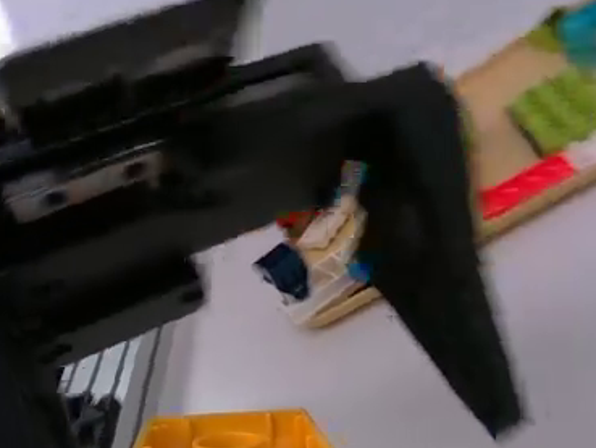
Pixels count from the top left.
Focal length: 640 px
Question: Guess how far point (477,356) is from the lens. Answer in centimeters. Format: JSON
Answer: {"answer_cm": 15.0}

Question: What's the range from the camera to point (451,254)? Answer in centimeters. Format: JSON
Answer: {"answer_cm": 15.0}

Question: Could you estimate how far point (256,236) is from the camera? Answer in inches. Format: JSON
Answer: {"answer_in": 28.7}

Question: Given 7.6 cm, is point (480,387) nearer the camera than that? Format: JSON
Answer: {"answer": false}

